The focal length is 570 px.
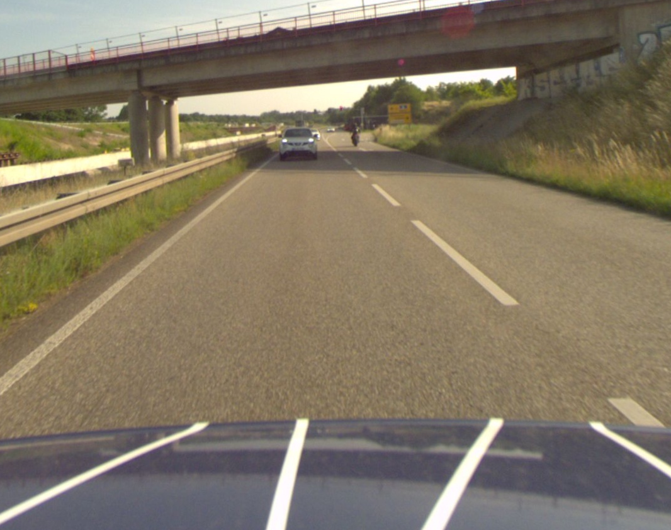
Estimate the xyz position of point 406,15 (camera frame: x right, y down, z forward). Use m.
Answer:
(3.66, -12.81, 28.05)

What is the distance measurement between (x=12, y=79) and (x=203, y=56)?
20.4 metres

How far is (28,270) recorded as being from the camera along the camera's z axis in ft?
20.6

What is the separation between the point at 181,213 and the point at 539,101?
23807 millimetres

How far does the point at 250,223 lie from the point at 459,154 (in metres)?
15.2

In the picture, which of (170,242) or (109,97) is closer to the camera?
(170,242)

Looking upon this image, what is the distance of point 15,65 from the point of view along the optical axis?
143ft

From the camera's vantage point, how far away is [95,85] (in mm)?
41348

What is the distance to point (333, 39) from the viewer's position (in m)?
30.0

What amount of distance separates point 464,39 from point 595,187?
1879 cm

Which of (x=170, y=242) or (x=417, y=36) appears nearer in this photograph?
(x=170, y=242)

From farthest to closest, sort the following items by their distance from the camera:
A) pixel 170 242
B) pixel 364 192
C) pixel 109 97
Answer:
1. pixel 109 97
2. pixel 364 192
3. pixel 170 242

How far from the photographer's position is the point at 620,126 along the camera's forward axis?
1749 centimetres

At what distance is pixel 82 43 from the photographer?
3993 centimetres

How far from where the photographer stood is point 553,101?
27.3 metres

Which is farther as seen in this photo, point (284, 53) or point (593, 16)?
point (284, 53)

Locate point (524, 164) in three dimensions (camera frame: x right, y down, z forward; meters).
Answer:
(5.26, -2.83, 16.20)

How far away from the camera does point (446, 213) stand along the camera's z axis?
1070cm

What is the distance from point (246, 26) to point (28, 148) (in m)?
56.1

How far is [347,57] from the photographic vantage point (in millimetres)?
31291

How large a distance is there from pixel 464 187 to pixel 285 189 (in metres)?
4.62

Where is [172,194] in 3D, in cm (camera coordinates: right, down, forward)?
(-360, -153, 1232)

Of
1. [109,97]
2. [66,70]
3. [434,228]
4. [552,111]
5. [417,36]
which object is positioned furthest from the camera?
[109,97]
